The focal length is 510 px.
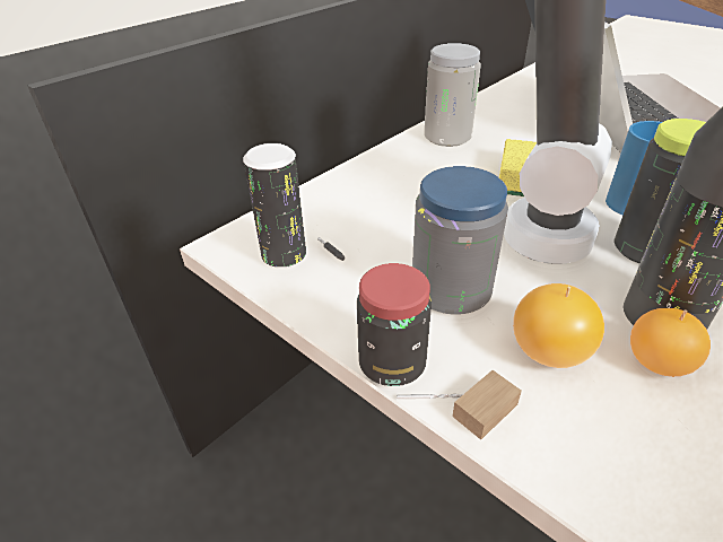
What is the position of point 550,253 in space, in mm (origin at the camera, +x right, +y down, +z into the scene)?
(212, -20, 571)

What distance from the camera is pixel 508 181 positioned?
688mm

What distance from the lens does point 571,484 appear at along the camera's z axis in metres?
0.382

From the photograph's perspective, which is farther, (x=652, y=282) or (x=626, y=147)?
(x=626, y=147)

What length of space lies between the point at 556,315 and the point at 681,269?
12.1 centimetres

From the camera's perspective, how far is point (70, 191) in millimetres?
2291

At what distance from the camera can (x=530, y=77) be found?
105.4 cm

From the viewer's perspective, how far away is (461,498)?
1171 millimetres

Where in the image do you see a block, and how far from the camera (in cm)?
[486,403], 41.6 cm

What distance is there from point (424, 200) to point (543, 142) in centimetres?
16.2

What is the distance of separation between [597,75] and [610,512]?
14.93 inches

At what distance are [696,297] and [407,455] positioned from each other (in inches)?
36.75

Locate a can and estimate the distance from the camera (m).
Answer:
[276, 203], 0.529 m

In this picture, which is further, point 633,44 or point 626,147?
point 633,44

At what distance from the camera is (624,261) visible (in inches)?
23.02

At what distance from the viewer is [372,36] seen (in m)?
1.113

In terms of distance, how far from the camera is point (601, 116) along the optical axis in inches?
31.53

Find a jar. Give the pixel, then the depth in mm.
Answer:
(451, 94), 759 mm

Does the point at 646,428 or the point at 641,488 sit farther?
the point at 646,428

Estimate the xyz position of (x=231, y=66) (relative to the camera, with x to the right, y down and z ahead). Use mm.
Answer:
(-227, -357, 887)
